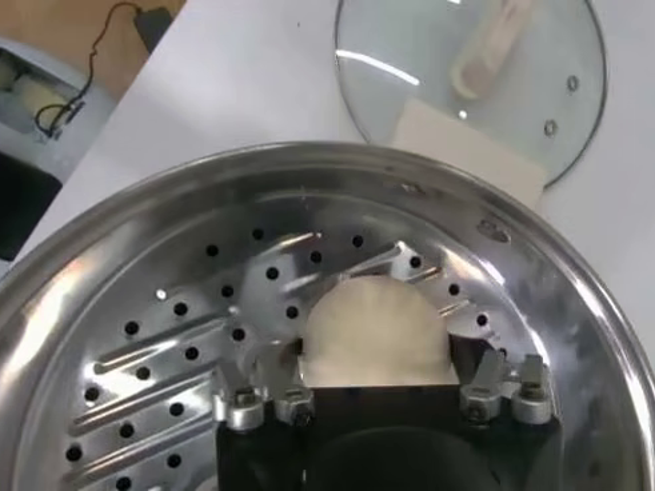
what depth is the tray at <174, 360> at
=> 232 millimetres.
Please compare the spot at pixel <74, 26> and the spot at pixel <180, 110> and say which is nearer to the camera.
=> The spot at pixel <180, 110>.
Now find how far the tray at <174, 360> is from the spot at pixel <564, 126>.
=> 415 millimetres.
